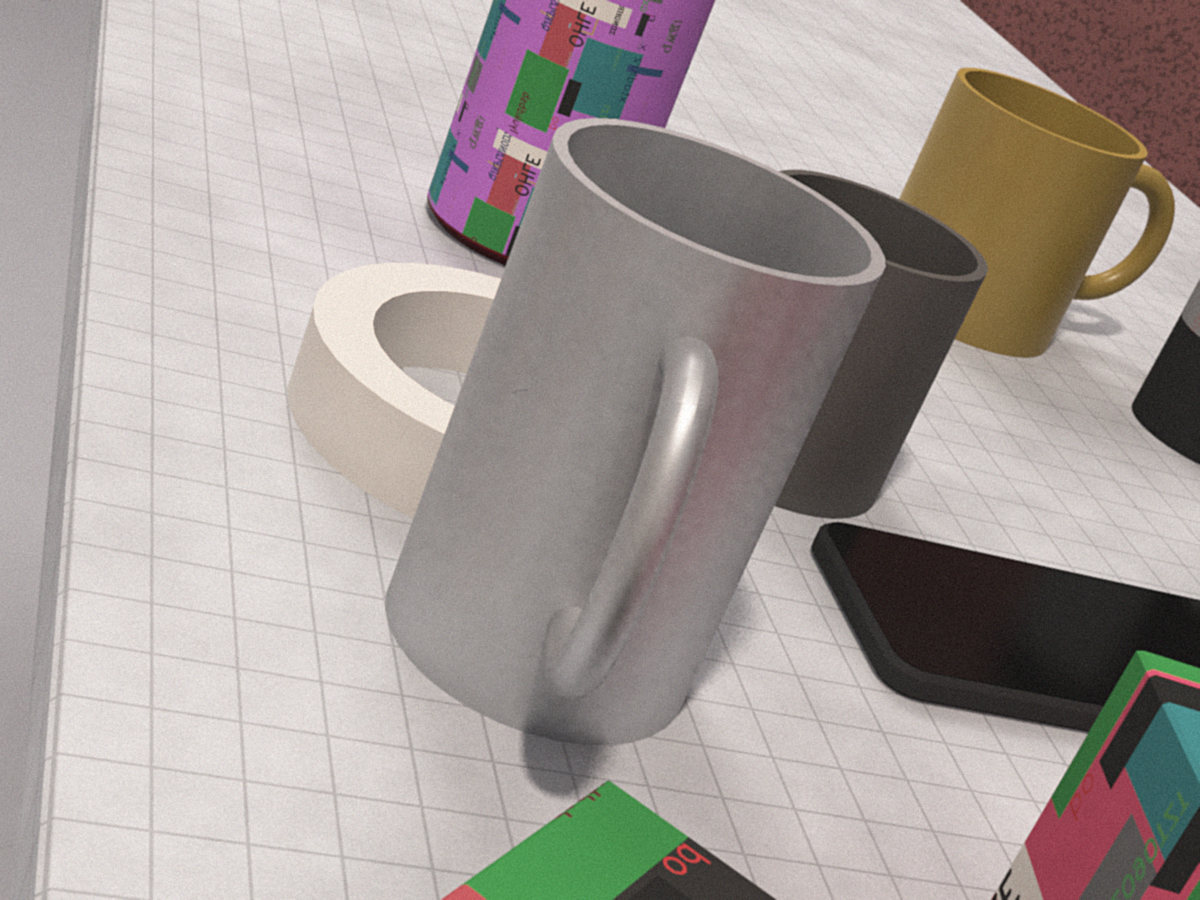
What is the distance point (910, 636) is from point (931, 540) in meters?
0.079

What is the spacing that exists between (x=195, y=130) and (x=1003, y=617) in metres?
0.305

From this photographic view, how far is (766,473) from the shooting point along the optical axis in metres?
0.376

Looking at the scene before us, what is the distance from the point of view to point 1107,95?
3211 mm

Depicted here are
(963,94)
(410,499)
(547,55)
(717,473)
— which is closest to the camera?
(717,473)

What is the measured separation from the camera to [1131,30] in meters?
3.167

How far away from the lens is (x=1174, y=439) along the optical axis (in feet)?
2.246

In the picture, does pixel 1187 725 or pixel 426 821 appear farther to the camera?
pixel 426 821

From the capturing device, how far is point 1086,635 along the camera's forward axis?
1.662 ft

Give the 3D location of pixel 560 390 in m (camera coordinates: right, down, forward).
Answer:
(-0.008, -0.011, 0.363)

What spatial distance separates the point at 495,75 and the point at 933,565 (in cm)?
20.8

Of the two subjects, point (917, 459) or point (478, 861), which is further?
point (917, 459)

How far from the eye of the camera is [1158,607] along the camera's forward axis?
1.769 ft

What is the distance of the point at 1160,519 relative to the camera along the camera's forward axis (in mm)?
622

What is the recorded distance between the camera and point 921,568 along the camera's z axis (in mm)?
506

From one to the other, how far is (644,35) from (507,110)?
4.9 centimetres

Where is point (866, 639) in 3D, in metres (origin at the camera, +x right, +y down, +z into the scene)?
(0.066, 0.047, 0.470)
